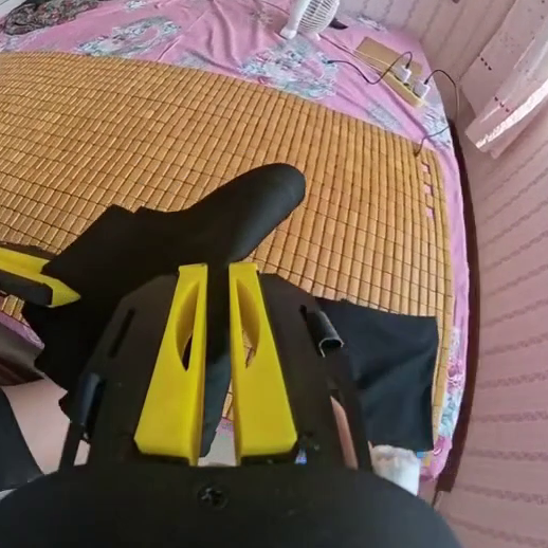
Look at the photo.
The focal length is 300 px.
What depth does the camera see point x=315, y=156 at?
72.2 cm
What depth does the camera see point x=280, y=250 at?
59.5 cm
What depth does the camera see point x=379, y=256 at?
64.8 cm
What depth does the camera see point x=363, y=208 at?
69.0 cm
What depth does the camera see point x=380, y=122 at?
85.6 cm
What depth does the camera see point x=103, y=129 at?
61.5 cm
